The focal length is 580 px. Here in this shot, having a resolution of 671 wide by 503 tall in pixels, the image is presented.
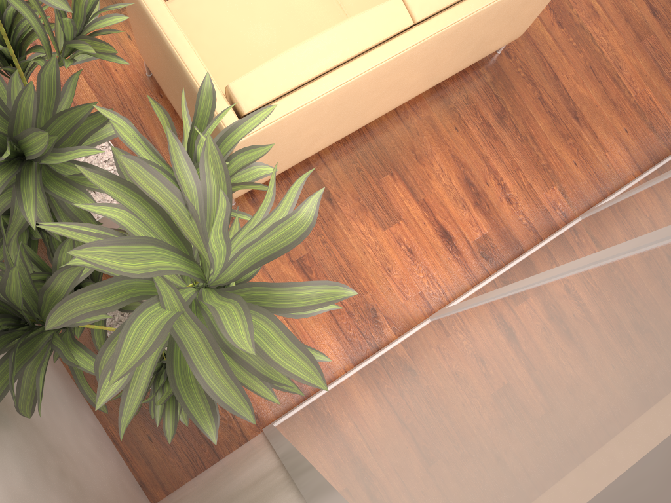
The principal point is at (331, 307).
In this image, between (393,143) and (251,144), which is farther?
(393,143)

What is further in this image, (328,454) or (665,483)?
(328,454)

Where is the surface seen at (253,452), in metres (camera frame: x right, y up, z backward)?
(-0.30, -0.56, -2.24)

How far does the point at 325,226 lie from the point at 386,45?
0.96 m

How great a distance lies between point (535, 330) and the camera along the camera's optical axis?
125cm

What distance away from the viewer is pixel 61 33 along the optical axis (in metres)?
1.79

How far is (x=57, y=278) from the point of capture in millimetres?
1449

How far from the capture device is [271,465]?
171 centimetres

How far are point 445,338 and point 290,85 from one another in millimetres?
1107

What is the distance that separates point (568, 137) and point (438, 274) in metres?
1.13

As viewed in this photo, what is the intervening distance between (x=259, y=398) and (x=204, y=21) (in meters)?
1.74

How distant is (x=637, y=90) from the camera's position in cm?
339

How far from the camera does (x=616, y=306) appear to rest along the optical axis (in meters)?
1.03

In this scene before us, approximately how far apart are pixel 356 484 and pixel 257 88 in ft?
5.38

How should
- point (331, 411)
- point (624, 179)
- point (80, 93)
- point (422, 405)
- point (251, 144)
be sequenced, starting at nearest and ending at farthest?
point (422, 405) < point (331, 411) < point (251, 144) < point (80, 93) < point (624, 179)

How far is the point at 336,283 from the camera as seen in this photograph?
3.59 feet

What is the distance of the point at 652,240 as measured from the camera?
1358 millimetres

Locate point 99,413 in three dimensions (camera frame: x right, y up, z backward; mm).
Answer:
(-1071, -490, -2676)

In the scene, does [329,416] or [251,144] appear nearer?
[329,416]

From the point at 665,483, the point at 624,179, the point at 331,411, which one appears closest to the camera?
the point at 665,483

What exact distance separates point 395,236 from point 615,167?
138cm

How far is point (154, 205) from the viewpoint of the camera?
1024 millimetres

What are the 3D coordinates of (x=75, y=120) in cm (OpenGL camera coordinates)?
(-68, 49, -153)
